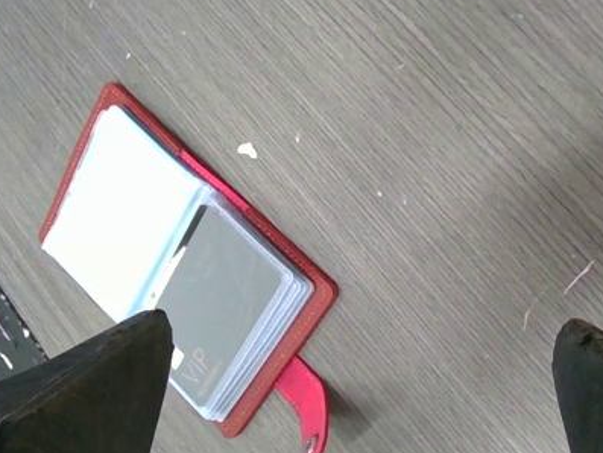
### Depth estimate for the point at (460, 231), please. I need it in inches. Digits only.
10.0

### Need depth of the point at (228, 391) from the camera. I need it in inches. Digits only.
12.3

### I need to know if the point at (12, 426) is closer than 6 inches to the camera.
yes

